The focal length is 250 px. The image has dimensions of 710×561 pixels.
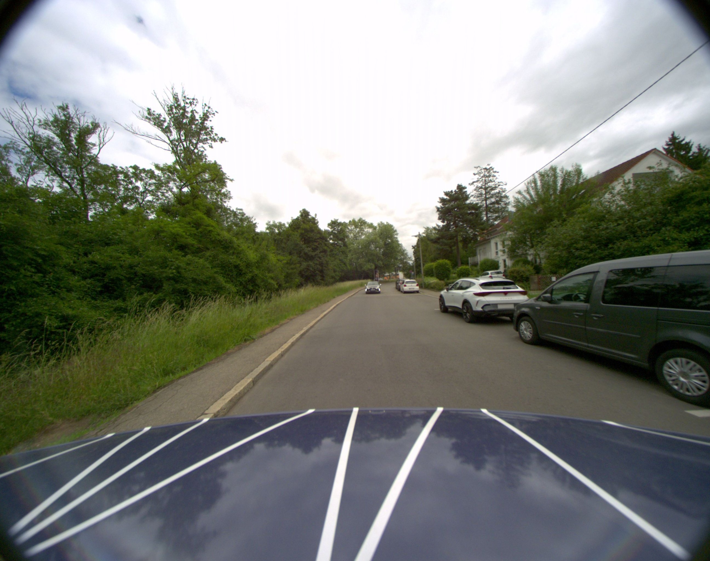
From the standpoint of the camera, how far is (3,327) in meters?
5.80

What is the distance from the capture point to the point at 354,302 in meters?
18.5

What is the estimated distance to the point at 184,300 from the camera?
1023cm

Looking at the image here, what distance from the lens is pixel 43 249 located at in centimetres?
731

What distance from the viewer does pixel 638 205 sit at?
870 cm

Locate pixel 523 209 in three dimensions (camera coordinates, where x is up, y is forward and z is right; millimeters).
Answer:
(7117, 24234, 16291)

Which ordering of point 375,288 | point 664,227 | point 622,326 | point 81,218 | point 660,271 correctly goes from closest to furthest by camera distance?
point 660,271 < point 622,326 < point 664,227 < point 81,218 < point 375,288

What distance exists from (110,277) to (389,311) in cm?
1070

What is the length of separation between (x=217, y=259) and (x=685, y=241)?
17469 millimetres

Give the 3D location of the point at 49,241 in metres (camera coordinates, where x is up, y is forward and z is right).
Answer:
(1.23, 7.36, -9.05)

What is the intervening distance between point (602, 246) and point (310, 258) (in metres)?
24.5

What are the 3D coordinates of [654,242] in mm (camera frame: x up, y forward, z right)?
(1267, 7828, 9352)

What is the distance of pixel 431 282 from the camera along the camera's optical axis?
2743 centimetres

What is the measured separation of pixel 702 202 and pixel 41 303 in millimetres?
18338

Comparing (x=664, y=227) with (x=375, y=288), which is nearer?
(x=664, y=227)

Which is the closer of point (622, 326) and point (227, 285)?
point (622, 326)

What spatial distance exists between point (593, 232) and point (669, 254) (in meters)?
2.77

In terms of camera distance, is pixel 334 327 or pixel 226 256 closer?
pixel 334 327

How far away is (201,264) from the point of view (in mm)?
10428

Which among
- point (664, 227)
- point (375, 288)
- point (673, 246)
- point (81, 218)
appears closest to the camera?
point (673, 246)

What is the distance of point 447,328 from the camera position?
7742 mm

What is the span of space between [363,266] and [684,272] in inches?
2651

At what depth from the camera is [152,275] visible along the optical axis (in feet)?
30.1
